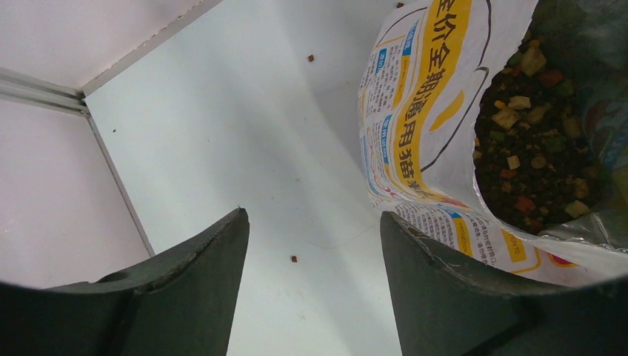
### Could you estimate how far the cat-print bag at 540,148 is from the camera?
Maybe 284 mm.

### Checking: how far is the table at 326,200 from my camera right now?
That's 440 mm.

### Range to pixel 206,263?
About 94 mm.

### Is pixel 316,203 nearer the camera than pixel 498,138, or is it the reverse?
Closer: pixel 498,138

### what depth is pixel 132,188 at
About 502 mm.

